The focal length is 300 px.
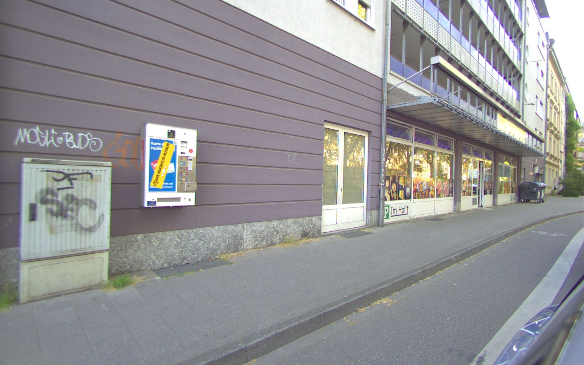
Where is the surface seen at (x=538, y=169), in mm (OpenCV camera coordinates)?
(22732, -835, 27392)

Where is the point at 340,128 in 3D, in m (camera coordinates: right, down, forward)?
(1.24, -1.14, 7.11)

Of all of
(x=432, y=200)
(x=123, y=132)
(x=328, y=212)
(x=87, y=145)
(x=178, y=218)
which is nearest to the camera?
(x=87, y=145)

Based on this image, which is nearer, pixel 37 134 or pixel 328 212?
pixel 37 134

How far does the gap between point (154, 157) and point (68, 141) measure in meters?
0.91

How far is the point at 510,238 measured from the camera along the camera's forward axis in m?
8.14

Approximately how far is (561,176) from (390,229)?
45.0 metres

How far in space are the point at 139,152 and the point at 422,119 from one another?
8810 millimetres

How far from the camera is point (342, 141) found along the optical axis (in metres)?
7.16

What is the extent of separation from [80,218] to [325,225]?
15.5 feet

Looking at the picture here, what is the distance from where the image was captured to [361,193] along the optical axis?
25.8 feet

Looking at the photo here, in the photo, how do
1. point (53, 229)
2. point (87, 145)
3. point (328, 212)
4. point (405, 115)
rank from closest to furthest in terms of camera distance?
point (53, 229)
point (87, 145)
point (328, 212)
point (405, 115)

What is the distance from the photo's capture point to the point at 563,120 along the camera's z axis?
128 feet

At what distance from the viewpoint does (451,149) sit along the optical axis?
1218cm

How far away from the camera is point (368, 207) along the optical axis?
7.97 meters

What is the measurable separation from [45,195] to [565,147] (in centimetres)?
5624

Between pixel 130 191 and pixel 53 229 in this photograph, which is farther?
pixel 130 191

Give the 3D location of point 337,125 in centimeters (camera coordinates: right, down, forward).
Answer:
(115, -121, 702)

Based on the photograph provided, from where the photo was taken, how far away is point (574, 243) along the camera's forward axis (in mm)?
7585

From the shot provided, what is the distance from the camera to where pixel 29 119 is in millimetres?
3226

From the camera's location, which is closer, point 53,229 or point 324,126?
point 53,229

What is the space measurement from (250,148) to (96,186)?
7.97ft

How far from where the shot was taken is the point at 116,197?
12.4ft
